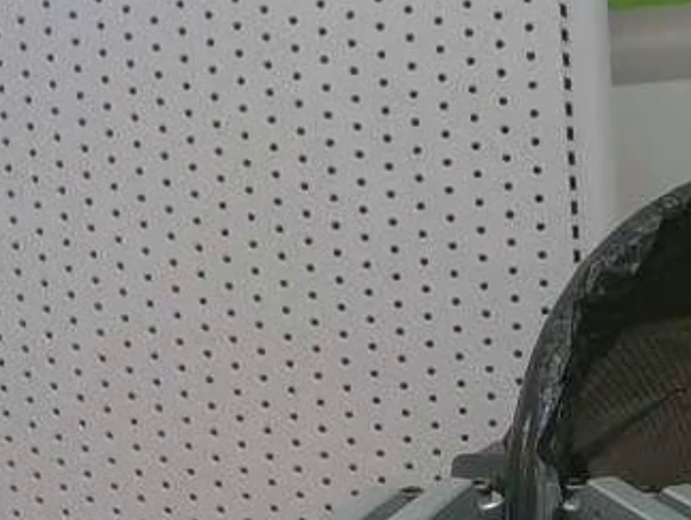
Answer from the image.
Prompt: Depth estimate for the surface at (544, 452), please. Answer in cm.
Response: 18.1 centimetres.

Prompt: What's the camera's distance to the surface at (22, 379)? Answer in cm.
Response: 55.1 centimetres.

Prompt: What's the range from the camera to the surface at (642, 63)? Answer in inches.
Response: 36.2 inches.

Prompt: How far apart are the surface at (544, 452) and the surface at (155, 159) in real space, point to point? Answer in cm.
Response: 38.7 centimetres.

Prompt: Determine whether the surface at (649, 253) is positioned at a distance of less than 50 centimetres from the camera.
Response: Yep.

